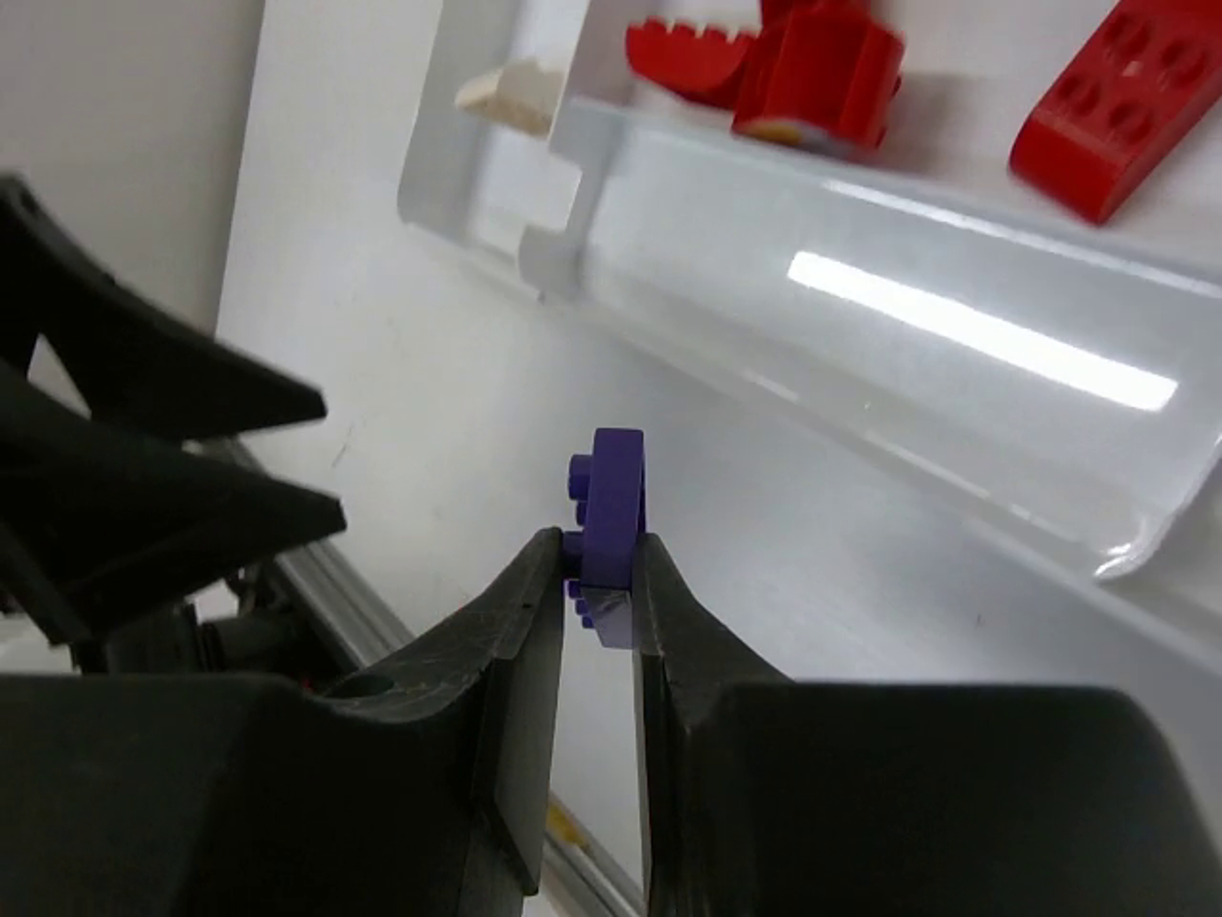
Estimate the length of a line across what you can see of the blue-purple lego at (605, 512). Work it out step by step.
Real span ≈ 4.0 cm
Edge pixels: (597, 630), (611, 428)
Apparent span = sqrt((611 - 597)^2 + (630 - 428)^2) = 202 px
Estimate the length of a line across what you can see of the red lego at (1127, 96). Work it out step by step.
Real span ≈ 3.4 cm
Edge pixels: (1078, 56), (1180, 139)
Apparent span = sqrt((1180 - 1078)^2 + (139 - 56)^2) = 132 px
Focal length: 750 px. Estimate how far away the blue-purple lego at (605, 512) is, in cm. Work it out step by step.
Distance from the camera = focal length * real span / apparent span = 750 * 4.0 / 202 = 14.9 cm
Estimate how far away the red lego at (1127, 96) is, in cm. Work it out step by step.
Distance from the camera = focal length * real span / apparent span = 750 * 3.4 / 132 = 19.3 cm
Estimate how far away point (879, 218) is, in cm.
25.7
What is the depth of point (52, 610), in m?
0.205
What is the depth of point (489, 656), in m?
0.084
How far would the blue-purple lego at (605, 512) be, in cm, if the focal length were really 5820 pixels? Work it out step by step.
Distance from the camera = focal length * real span / apparent span = 5820 * 4.0 / 202 = 115.2 cm
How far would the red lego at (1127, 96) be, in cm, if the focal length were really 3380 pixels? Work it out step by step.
Distance from the camera = focal length * real span / apparent span = 3380 * 3.4 / 132 = 87.1 cm
